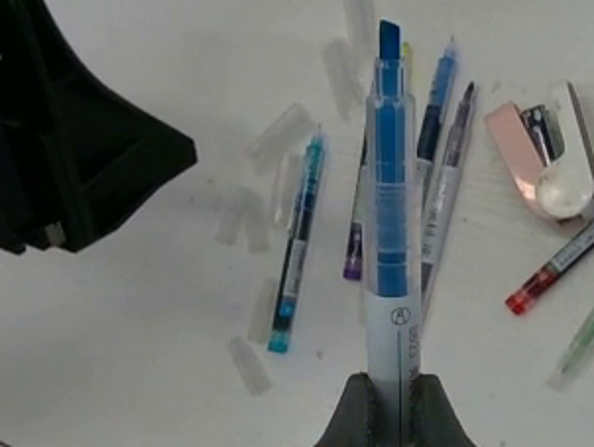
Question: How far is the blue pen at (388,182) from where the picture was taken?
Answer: 4.9 inches.

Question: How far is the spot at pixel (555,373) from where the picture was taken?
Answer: 13.1 inches.

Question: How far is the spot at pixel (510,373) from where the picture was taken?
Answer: 13.5 inches.

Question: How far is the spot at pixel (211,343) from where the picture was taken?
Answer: 17.0 inches.

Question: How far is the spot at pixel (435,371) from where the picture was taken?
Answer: 14.3 inches.

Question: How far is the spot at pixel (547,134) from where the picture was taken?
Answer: 13.3 inches.

